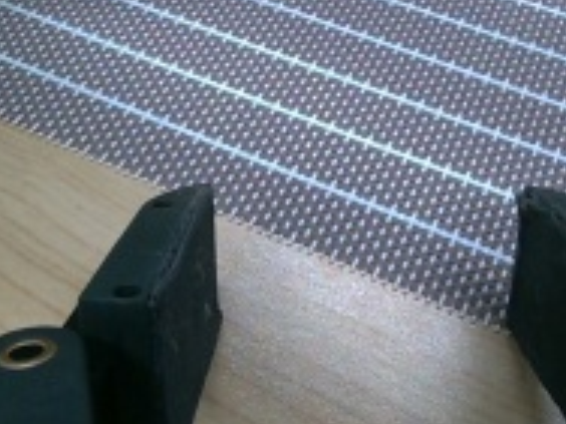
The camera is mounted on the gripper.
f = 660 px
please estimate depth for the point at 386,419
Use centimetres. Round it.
10
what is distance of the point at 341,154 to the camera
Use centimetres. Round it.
12
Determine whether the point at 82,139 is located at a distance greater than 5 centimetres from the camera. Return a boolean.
True
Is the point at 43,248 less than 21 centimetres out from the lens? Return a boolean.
True
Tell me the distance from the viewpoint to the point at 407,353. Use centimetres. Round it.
10
